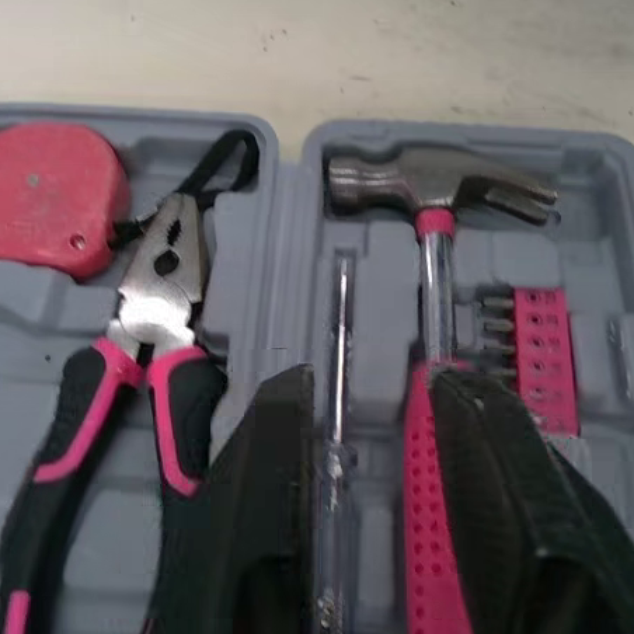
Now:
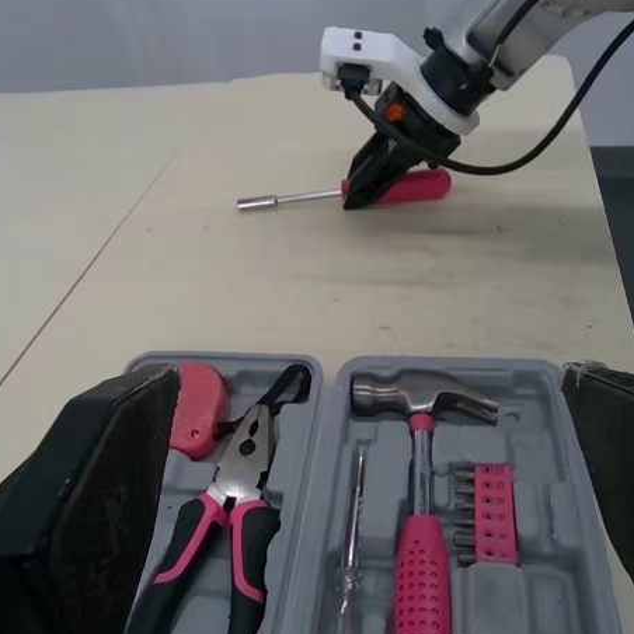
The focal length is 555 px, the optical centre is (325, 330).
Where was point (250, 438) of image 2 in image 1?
[170, 248]
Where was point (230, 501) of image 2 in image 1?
[146, 350]
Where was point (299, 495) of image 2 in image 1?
[256, 339]
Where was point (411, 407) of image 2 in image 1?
[420, 201]
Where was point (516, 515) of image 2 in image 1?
[576, 363]
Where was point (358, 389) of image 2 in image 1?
[336, 172]
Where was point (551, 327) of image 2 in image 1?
[598, 88]
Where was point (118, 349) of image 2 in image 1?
out of view
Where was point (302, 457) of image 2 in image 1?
[255, 279]
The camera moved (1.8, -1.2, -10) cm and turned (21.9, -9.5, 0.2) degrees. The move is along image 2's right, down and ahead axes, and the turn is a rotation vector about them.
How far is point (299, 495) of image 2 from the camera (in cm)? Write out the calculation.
Match in image 1: (256, 339)
Lens distortion: small
Corrected for the turn = (256, 339) rotated by (-21.9, 9.5, -0.2) degrees = (348, 563)
Parallax in y = 563 - 495 = 68 px
Pixels from centre = 563 - 330 = 233 px
Depth = (focal length × move down - pixels from centre × move ahead) / parallax = (555 × (-1.2) - 233 × (-10)) / 68 = (-666 - (-2330)) / 68 = 1664 / 68 = 24.5 cm
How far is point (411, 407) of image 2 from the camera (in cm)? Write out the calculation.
Match in image 1: (420, 201)
Lens distortion: small
Corrected for the turn = (420, 201) rotated by (-21.9, 9.5, -0.2) degrees = (517, 415)
Parallax in x = 517 - 411 = 106 px
Pixels from centre = 517 - 325 = 192 px
Depth = (focal length × move right - pixels from centre × move ahead) / parallax = (555 × 1.8 - 192 × (-10)) / 106 = (999 - (-1920)) / 106 = 2919 / 106 = 27.5 cm
